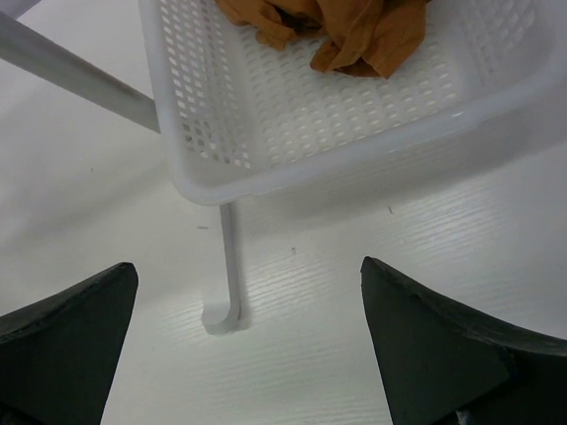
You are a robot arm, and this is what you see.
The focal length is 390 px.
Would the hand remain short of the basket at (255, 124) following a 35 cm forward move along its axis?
no
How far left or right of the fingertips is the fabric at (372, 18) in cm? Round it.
9 cm to the right
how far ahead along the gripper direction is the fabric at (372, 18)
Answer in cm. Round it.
22 cm
